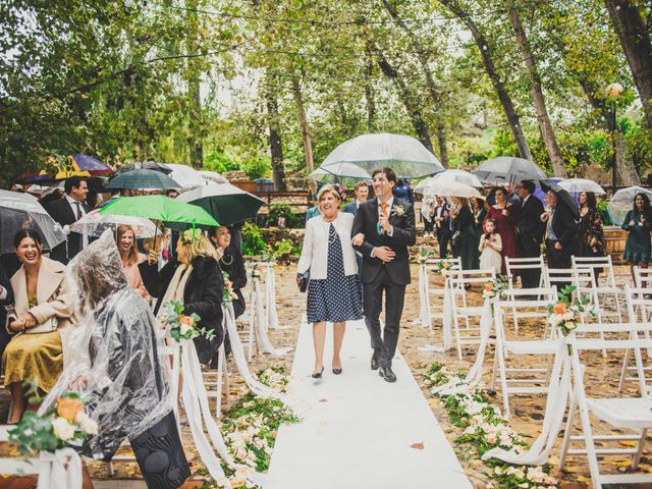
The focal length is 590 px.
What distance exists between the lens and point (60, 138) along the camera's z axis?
632 centimetres

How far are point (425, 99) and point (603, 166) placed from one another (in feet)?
33.7

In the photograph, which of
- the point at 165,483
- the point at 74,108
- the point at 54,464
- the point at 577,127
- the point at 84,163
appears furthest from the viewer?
the point at 577,127

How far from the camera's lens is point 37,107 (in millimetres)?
6336

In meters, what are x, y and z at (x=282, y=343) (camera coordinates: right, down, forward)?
(-0.59, 1.35, 7.96)

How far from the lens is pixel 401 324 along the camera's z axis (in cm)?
920

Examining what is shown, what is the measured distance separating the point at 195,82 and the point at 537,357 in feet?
21.5

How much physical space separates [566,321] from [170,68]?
6.12m

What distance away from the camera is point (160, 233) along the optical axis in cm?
845

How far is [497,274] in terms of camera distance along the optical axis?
1037 cm

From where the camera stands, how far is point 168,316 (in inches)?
154

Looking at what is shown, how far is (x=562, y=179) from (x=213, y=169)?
87.7ft

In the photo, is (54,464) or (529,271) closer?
(54,464)

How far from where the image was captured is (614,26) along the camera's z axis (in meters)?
8.18

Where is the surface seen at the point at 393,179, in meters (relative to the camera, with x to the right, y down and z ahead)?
(0.69, -0.66, 5.98)

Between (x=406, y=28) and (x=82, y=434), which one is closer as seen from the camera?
(x=82, y=434)

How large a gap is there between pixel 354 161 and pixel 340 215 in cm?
102

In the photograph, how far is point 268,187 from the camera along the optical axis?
2847 cm

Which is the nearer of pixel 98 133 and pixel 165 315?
pixel 165 315

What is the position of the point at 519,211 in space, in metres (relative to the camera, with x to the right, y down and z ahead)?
(3.46, -0.59, 10.50)

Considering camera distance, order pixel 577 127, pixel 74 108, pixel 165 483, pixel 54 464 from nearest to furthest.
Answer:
1. pixel 54 464
2. pixel 165 483
3. pixel 74 108
4. pixel 577 127

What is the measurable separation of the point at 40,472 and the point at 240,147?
21077 mm

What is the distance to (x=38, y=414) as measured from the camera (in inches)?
102
